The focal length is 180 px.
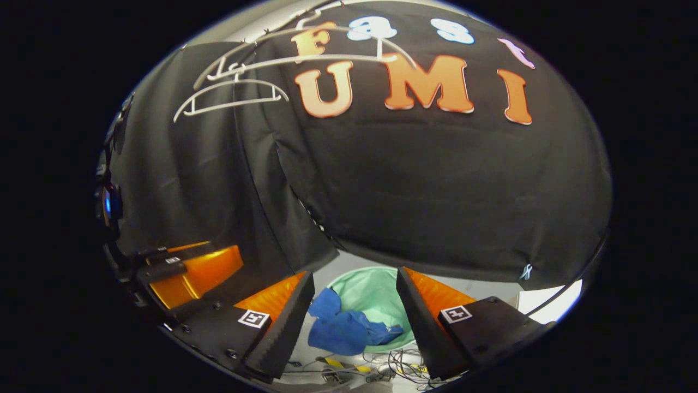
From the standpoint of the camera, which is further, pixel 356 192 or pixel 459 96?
pixel 356 192

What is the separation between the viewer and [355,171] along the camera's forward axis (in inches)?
35.10

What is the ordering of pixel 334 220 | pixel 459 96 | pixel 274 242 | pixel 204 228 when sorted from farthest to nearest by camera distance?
pixel 334 220 > pixel 274 242 > pixel 204 228 > pixel 459 96

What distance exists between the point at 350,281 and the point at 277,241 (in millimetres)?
623

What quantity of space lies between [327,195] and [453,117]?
858 mm

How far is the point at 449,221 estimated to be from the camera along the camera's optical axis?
2.568ft

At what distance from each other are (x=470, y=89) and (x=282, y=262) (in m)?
1.489

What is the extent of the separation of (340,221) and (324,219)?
0.138 meters

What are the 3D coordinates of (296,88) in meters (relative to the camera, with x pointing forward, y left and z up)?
(0.735, 0.294, 0.700)

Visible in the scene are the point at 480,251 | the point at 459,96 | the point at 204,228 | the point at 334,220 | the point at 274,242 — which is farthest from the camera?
the point at 334,220

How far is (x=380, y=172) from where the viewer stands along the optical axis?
0.829 metres

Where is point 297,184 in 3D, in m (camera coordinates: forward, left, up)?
(1.079, 0.341, 0.121)

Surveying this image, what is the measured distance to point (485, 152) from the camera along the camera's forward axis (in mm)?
542

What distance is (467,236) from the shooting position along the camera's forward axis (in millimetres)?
766

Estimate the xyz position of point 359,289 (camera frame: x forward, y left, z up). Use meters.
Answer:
(0.647, -0.036, -0.424)

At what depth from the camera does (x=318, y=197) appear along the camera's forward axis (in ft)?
3.728

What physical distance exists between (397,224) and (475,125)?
0.701 m

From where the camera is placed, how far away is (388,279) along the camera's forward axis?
0.650m

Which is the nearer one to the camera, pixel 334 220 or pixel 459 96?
pixel 459 96

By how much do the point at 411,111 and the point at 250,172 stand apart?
888 mm

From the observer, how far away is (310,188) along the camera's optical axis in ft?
3.619

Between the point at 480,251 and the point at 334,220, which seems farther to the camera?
the point at 334,220

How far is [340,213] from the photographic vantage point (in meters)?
1.119
